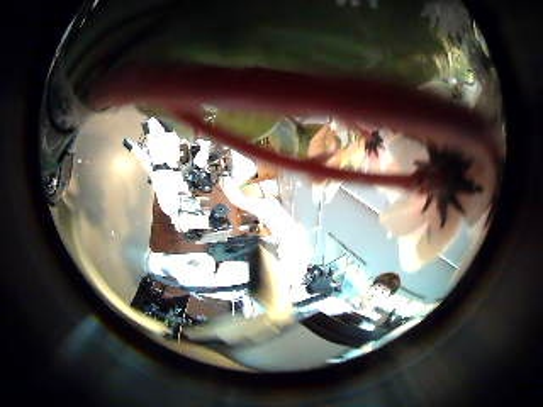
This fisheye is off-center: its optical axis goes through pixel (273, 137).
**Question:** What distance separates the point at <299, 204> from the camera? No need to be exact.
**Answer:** 4288 mm

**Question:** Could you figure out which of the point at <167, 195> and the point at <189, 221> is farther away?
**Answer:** The point at <167, 195>

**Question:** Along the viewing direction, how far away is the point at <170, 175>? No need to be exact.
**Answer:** 167 mm

